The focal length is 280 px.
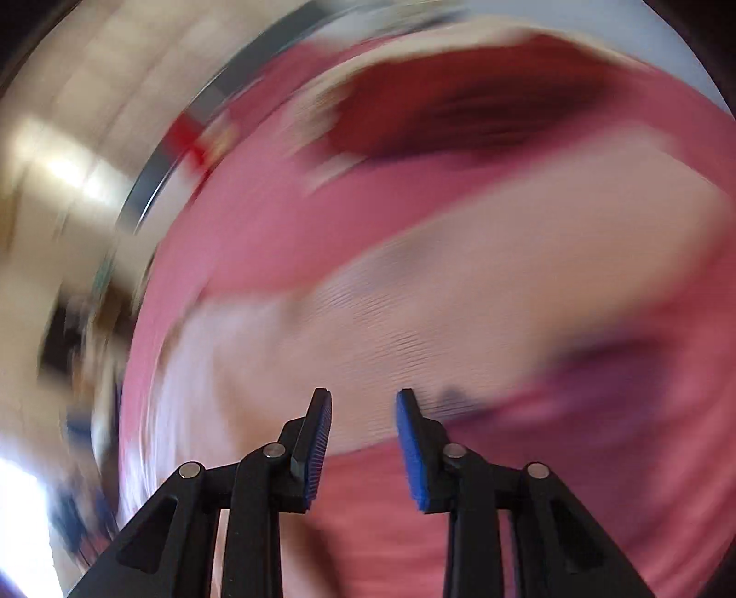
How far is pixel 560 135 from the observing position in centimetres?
15.6

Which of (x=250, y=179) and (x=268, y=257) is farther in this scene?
(x=250, y=179)

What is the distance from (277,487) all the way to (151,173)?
6.465 feet

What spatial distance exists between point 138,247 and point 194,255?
1.41 meters

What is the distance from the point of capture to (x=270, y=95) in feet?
3.30

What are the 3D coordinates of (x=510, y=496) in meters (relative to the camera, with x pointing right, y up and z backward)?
(0.044, -0.052, -0.064)

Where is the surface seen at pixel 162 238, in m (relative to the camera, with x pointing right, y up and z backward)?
(-1.379, 0.566, -1.539)

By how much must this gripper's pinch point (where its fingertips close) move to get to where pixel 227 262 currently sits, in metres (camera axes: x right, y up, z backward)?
(-0.268, 0.152, -0.380)

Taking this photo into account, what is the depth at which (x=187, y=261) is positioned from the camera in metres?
0.75

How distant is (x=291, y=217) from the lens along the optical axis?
41.0 centimetres

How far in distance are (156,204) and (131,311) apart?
95.3cm

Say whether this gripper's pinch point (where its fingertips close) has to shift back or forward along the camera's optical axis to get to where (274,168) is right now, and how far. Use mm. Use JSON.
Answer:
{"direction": "forward", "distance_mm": 449}

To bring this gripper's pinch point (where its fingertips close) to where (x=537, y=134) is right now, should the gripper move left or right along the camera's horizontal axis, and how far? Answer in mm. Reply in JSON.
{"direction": "right", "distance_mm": 150}

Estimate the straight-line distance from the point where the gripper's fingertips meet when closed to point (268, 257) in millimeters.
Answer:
334

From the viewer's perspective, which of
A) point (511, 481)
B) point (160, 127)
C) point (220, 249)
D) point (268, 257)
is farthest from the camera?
point (160, 127)

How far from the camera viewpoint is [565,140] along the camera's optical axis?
0.16 m

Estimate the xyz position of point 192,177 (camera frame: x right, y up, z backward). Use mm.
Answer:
(-1030, 871, -1334)

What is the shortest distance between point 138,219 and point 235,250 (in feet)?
5.35

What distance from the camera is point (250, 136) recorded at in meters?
1.09

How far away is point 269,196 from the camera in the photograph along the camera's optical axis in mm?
511

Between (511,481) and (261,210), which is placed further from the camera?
(261,210)

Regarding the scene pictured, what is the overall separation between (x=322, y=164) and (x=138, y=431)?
869 mm

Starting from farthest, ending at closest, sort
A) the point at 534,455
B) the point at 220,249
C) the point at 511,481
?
the point at 220,249, the point at 534,455, the point at 511,481

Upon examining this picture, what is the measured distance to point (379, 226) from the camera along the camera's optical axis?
0.28 m

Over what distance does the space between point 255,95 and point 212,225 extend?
36.61 inches

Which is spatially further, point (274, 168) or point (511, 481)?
point (274, 168)

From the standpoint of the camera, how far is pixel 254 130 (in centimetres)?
109.0
